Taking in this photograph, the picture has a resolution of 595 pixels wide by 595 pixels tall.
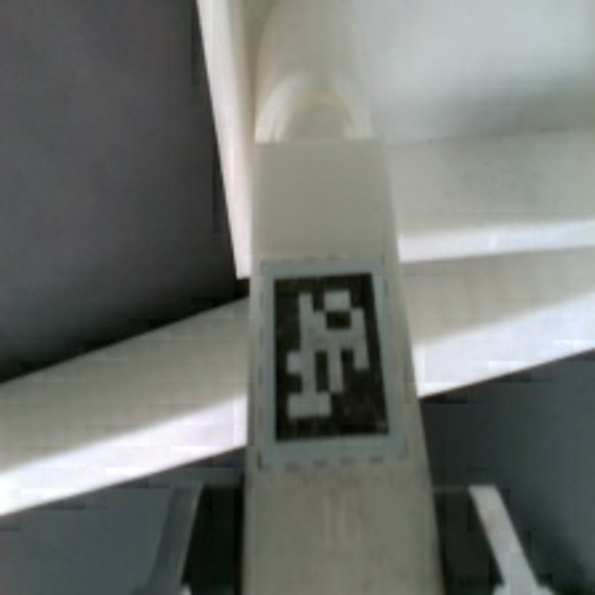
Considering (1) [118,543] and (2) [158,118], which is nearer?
(2) [158,118]

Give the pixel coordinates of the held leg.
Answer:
(325,240)

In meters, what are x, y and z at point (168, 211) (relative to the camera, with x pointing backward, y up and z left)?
(-0.166, 0.018, 0.053)

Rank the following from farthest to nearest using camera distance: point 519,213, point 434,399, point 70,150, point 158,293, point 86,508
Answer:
point 86,508, point 434,399, point 158,293, point 70,150, point 519,213

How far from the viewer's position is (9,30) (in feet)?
0.43

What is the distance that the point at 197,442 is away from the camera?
0.18 metres

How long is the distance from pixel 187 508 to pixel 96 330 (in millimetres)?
137

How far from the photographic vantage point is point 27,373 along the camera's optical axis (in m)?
0.20

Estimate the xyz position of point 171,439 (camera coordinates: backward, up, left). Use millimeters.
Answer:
(-179, -35, 55)

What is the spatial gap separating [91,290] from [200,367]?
0.169ft

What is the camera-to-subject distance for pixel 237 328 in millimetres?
183

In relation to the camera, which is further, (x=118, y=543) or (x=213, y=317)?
(x=118, y=543)

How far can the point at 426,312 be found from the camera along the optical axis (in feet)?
0.52

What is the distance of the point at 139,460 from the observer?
184 millimetres

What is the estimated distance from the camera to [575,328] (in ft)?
0.50

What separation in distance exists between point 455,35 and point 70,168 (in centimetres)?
13.7

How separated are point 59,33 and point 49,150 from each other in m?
0.03

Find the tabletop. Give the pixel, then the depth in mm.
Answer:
[94, 399], 188 mm

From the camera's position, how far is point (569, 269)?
150mm
